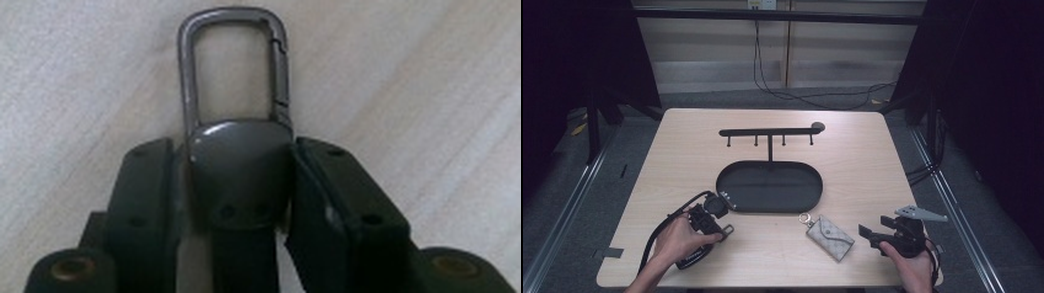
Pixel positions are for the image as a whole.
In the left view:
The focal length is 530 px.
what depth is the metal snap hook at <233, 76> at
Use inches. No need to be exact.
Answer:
4 inches.
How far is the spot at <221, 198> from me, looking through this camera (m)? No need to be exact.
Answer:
0.09 meters.
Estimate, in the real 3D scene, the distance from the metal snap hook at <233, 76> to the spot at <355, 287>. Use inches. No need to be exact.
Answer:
2 inches.
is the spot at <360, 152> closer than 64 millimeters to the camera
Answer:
No.
